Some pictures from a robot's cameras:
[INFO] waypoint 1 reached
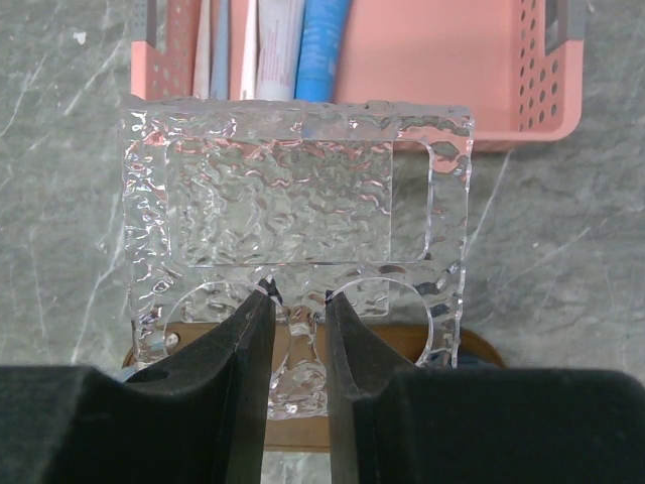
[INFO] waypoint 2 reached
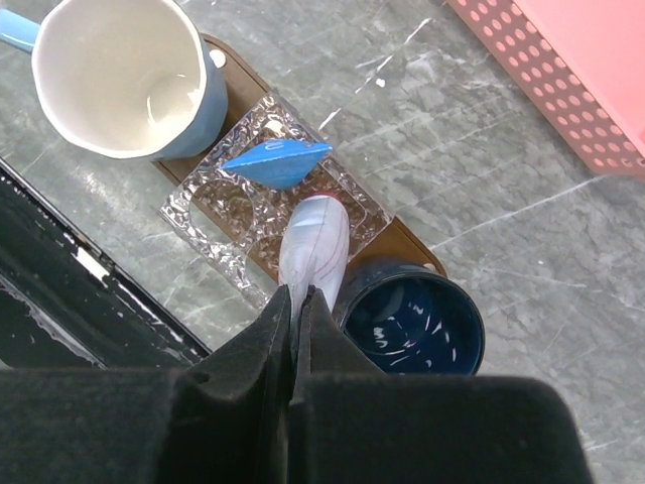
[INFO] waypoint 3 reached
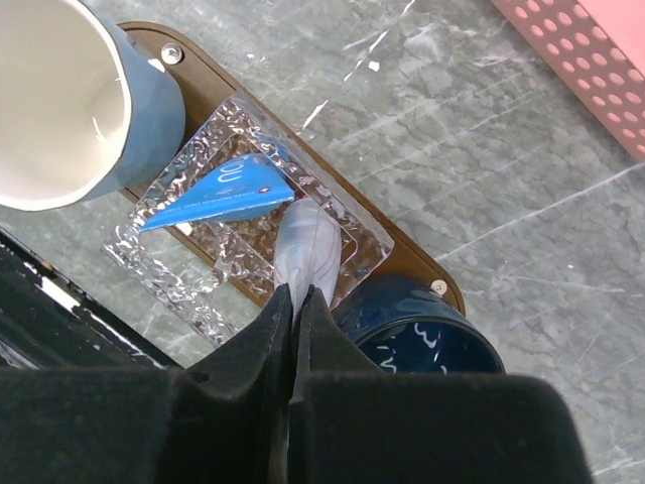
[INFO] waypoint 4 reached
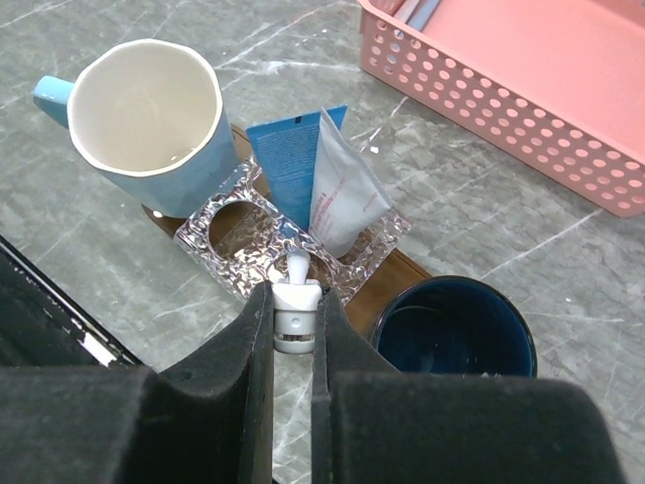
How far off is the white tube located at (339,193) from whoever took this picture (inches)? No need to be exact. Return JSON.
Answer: {"answer_in": 8}
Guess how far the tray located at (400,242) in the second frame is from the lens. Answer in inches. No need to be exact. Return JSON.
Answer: {"answer_in": 13}
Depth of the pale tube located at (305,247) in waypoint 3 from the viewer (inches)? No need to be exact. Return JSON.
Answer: {"answer_in": 6}
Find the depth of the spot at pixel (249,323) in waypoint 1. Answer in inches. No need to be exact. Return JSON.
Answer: {"answer_in": 5}
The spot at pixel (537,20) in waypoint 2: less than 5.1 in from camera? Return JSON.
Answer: {"answer": false}
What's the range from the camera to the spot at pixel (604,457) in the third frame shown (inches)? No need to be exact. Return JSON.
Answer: {"answer_in": 14}
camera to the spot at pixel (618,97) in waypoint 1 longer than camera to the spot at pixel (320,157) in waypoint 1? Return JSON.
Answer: {"answer": true}
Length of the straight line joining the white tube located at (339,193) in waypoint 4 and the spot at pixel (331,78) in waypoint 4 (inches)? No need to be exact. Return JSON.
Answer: {"answer_in": 9}
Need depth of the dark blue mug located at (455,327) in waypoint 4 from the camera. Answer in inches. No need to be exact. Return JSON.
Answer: {"answer_in": 12}
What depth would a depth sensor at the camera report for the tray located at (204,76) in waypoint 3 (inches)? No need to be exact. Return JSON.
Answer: {"answer_in": 10}
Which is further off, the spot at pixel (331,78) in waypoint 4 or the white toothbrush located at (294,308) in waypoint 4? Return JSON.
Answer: {"answer": "spot at pixel (331,78) in waypoint 4"}
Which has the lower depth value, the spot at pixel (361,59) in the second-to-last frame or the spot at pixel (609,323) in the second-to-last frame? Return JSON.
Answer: {"answer": "spot at pixel (361,59) in the second-to-last frame"}
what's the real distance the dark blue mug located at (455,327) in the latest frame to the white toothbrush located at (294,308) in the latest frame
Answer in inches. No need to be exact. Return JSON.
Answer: {"answer_in": 8}
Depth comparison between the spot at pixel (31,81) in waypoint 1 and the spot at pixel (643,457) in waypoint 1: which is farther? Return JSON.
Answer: {"answer": "spot at pixel (31,81) in waypoint 1"}
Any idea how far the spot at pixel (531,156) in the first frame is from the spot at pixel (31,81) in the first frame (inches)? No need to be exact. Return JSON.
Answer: {"answer_in": 17}
